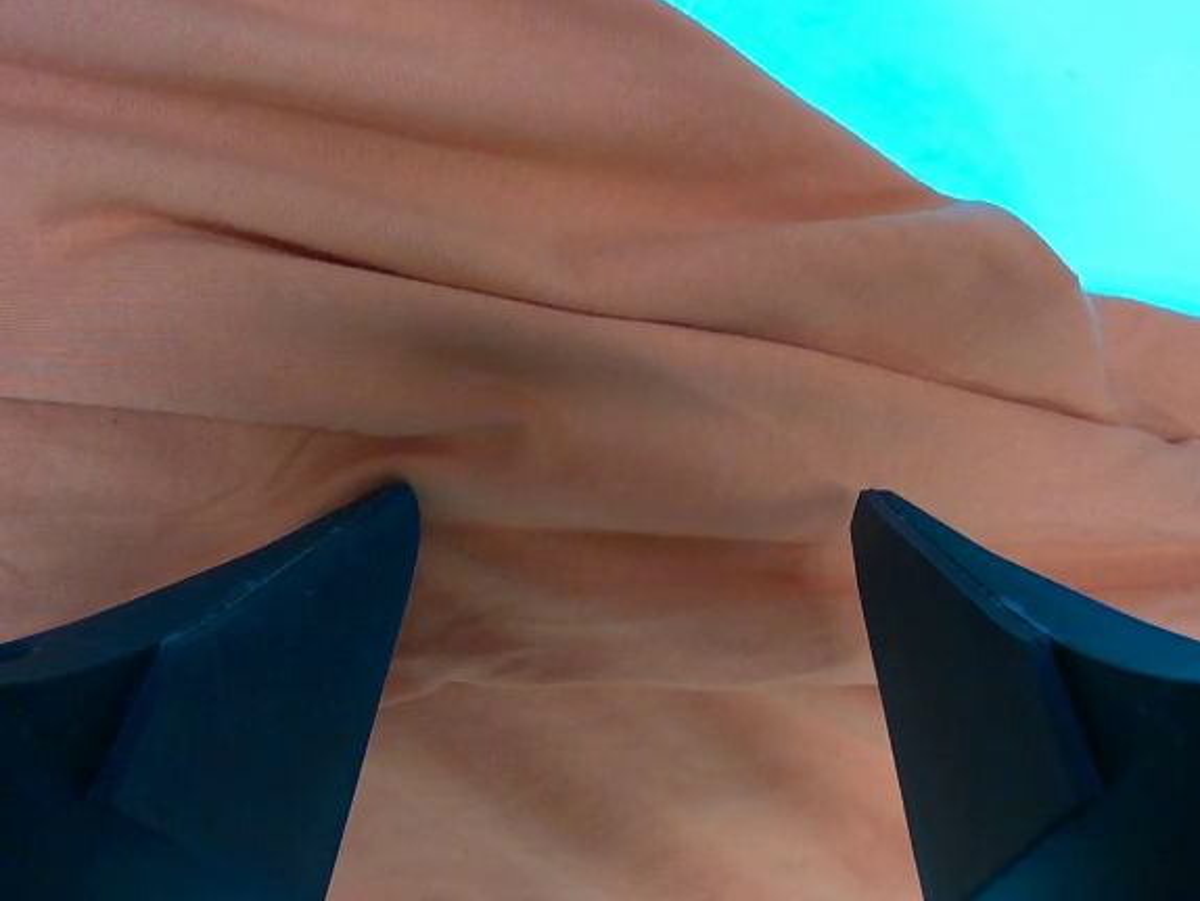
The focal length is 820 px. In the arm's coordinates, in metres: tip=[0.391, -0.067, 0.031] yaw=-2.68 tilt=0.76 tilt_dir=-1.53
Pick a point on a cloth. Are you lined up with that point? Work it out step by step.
Cloth: at (383, 195)
Going straight down, the gripper lands at: (623, 499)
Gap right in the picture ≈ -0.039 m
Gap up in the picture ≈ 0.054 m
Picture right, in the arm's axes = (cos(yaw), sin(yaw)) = (cos(-2.68), sin(-2.68)) = (-0.895, -0.445)
Picture up, in the arm's axes = (-sin(yaw), cos(yaw)) = (0.445, -0.895)
Move = gap right · picture right + gap up · picture up = -0.039 · (-0.895, -0.445) + 0.054 · (0.445, -0.895) = (0.059, -0.031) m
Goal = tip + move = (0.391, -0.067) + (0.059, -0.031) = (0.450, -0.098) m
Distance to move = √(0.059² + (-0.031)²) = 0.067 m
Lined up (within 0.02 m)? 0.067 ≥ 0.02, so no
